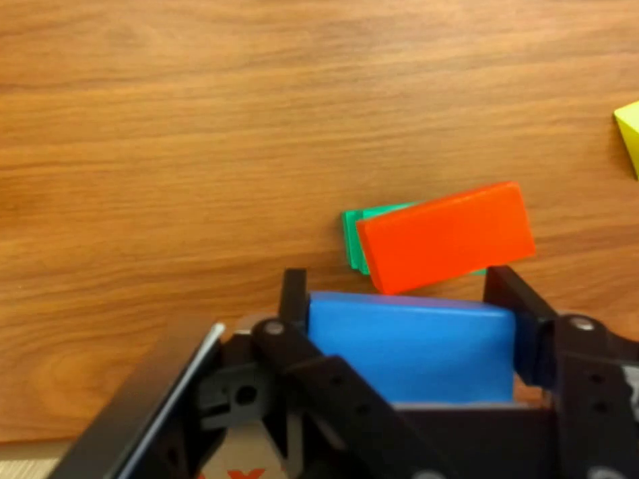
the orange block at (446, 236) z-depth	19 centimeters
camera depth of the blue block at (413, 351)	14 centimeters
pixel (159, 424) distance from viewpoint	9 centimeters
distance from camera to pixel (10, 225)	27 centimeters
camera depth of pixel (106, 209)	27 centimeters
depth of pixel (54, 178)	27 centimeters
